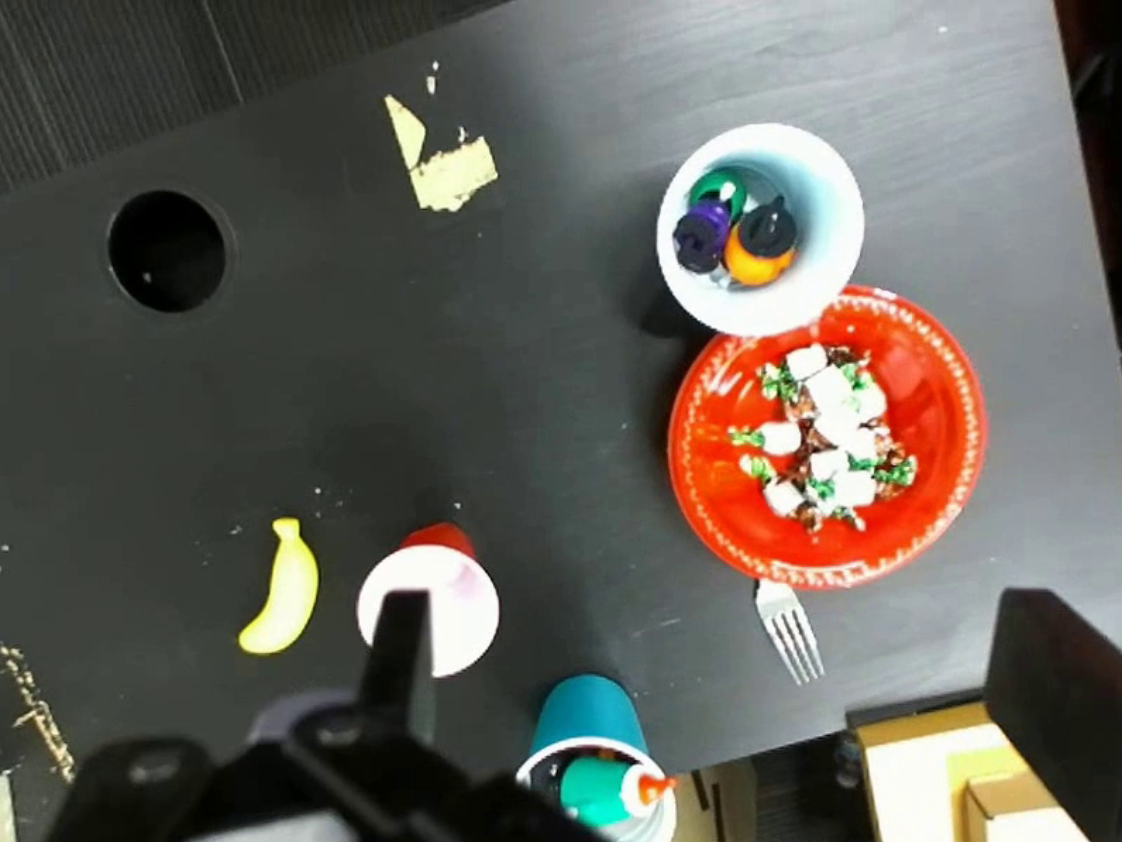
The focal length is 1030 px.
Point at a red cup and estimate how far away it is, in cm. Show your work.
Position in the image: (453, 619)
Edges: (389, 555), (475, 661)
Size in the image = √((475 - 389)² + (661 - 555)²) = 136 px
Real size ≈ 8.4 cm
Distance from the camera = focal length · real size / size in the image = 1030 · 8.4 / 136 = 63.6 cm
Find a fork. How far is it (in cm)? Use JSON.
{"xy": [790, 631], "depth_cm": 68.6}
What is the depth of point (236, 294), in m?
0.64
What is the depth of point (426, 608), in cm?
14.9
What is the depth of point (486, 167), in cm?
60.7
